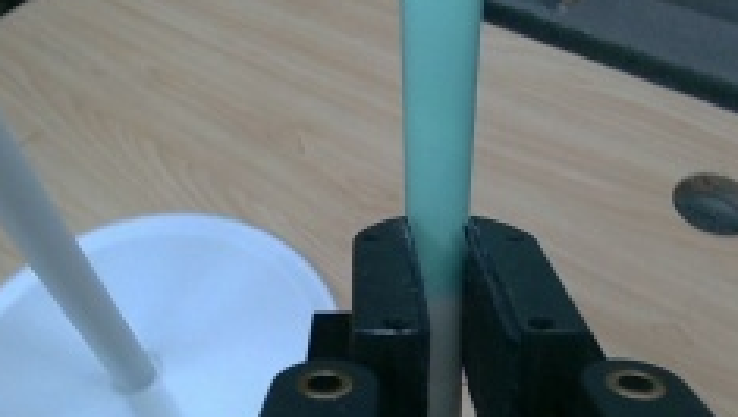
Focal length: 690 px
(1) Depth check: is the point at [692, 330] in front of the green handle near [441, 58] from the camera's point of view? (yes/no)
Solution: No
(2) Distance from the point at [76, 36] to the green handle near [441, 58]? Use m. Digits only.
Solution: 0.532
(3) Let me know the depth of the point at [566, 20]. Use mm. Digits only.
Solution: 1483
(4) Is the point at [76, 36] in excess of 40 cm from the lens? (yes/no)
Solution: Yes
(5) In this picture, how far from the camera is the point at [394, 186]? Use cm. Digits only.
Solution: 42.1
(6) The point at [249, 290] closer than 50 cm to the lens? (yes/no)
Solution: Yes
